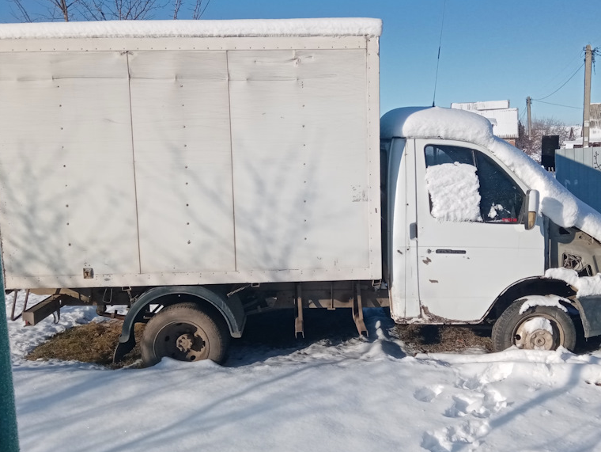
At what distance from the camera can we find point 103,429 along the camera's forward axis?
3.72 meters

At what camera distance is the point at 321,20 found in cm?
453

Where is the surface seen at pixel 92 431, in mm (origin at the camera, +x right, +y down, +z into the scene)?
(-1456, 1434, 3701)

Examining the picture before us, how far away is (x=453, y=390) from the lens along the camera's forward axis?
4278 mm

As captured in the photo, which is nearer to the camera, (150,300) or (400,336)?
(150,300)

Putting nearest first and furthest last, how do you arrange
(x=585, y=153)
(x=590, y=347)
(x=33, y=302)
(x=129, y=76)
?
(x=129, y=76)
(x=590, y=347)
(x=33, y=302)
(x=585, y=153)

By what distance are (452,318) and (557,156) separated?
7523 mm

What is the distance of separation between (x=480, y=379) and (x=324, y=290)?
1.68 m

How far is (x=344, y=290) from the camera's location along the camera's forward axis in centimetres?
516

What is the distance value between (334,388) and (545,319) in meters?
2.32

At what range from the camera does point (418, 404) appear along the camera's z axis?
159 inches

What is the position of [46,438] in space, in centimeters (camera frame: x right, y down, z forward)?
(-172, 144, 360)

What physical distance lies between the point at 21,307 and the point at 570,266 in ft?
25.5

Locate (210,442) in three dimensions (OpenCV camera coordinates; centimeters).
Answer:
(-60, 145, 351)

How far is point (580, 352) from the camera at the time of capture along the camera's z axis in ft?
17.5

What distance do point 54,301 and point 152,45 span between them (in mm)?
2648

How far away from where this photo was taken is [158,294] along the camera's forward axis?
15.8ft

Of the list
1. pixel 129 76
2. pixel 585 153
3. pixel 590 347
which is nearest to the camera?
pixel 129 76

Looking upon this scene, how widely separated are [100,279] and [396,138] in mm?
3103

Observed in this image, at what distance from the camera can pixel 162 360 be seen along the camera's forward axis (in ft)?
16.3

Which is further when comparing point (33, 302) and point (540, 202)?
point (33, 302)

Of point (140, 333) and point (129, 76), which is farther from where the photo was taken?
point (140, 333)

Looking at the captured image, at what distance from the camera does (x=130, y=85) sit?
4581mm
